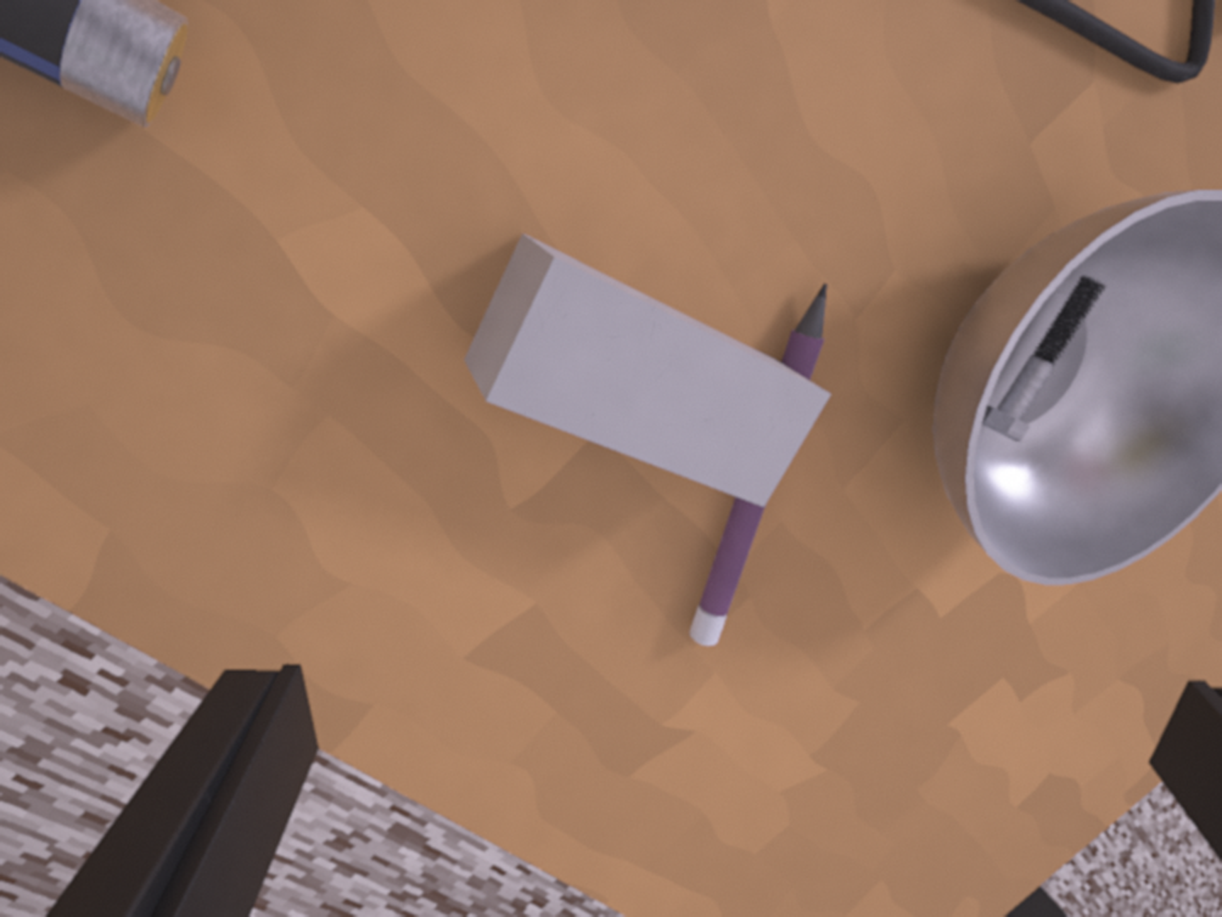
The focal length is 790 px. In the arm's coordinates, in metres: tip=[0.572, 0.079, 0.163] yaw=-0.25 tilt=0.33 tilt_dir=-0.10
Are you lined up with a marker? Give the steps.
Marker: at (744, 511)
Spot straight below the gripper: (513, 376)
Error right in the picture ≈ 0.090 m
Error up in the picture ≈ -0.069 m
Picture right, in the arm's axes = (cos(yaw), sin(yaw)) = (cos(-0.25), sin(-0.25)) = (0.969, -0.247)
Picture up, in the arm's axes = (-sin(yaw), cos(yaw)) = (0.247, 0.969)
Move = error right × picture right + error up × picture up = 0.090 × (0.969, -0.247) + (-0.069) × (0.247, 0.969) = (0.070, -0.089) m
Goal = tip + move = (0.572, 0.079) + (0.070, -0.089) = (0.642, -0.010) m
Distance to move = √(0.070² + (-0.089)²) = 0.113 m
Lined up (within 0.02 m)? 0.113 ≥ 0.02, so no
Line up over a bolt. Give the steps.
Bolt: at (1042, 360)
Spot straight below the gripper: (513, 376)
Error right in the picture ≈ 0.207 m
Error up in the picture ≈ -0.018 m, ignoring height (the point only appears above the landing spot because of the viewpoint)
Picture right, in the arm's axes = (cos(yaw), sin(yaw)) = (cos(-0.25), sin(-0.25)) = (0.969, -0.247)
Picture up, in the arm's axes = (-sin(yaw), cos(yaw)) = (0.247, 0.969)
Move = error right × picture right + error up × picture up = 0.207 × (0.969, -0.247) + (-0.018) × (0.247, 0.969) = (0.196, -0.069) m
Goal = tip + move = (0.572, 0.079) + (0.196, -0.069) = (0.768, 0.010) m
Distance to move = √(0.196² + (-0.069)²) = 0.208 m
Lined up to begin with (within 0.02 m)? 0.208 ≥ 0.02, so no
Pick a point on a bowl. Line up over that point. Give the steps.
Bowl: at (1104, 399)
Spot straight below the gripper: (513, 376)
Error right in the picture ≈ 0.254 m
Error up in the picture ≈ -0.041 m
Picture right, in the arm's axes = (cos(yaw), sin(yaw)) = (cos(-0.25), sin(-0.25)) = (0.969, -0.247)
Picture up, in the arm's axes = (-sin(yaw), cos(yaw)) = (0.247, 0.969)
Move = error right × picture right + error up × picture up = 0.254 × (0.969, -0.247) + (-0.041) × (0.247, 0.969) = (0.236, -0.102) m
Goal = tip + move = (0.572, 0.079) + (0.236, -0.102) = (0.808, -0.023) m
Distance to move = √(0.236² + (-0.102)²) = 0.257 m
Lined up to begin with (within 0.02 m)? 0.257 ≥ 0.02, so no
